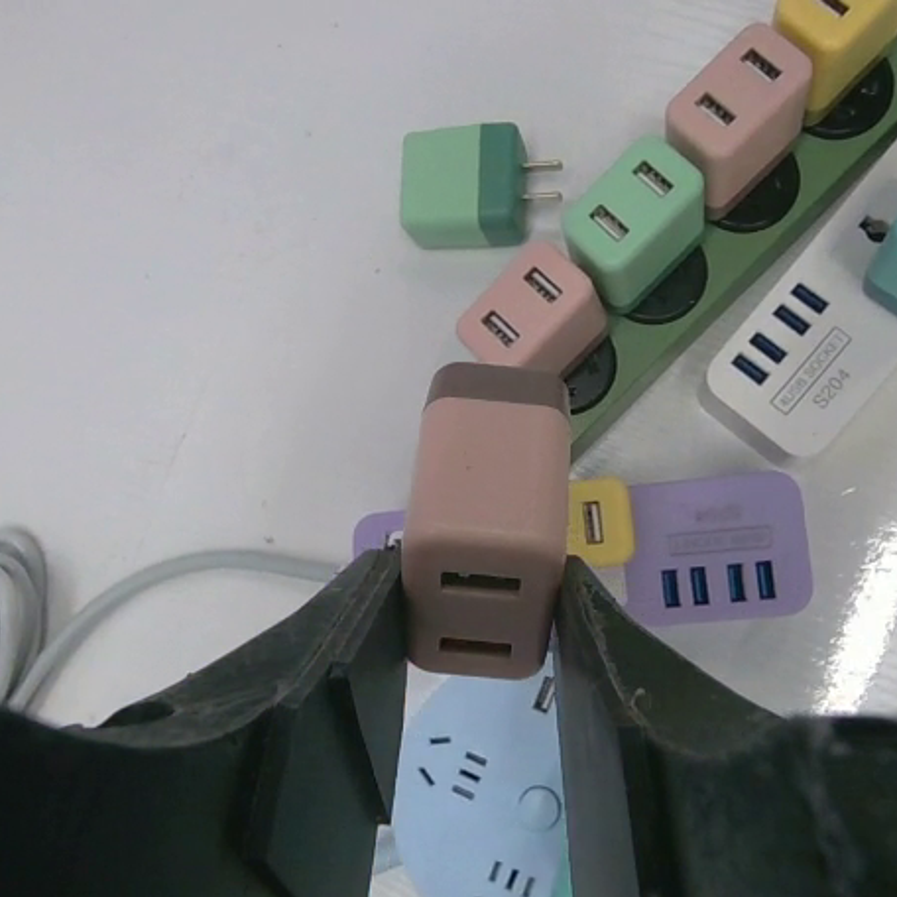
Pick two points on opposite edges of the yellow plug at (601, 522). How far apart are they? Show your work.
True span ≈ 2.5 cm
Edge pixels: (601, 478), (601, 567)
Span in the image = 567 - 478 = 89 px
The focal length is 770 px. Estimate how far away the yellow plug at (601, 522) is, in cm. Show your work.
Distance from the camera = focal length * true span / span in the image = 770 * 2.5 / 89 = 21.6 cm
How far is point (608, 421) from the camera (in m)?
0.28
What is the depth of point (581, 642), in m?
0.10
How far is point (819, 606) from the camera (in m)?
0.28
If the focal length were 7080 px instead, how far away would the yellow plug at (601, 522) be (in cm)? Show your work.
Distance from the camera = focal length * true span / span in the image = 7080 * 2.5 / 89 = 198.9 cm
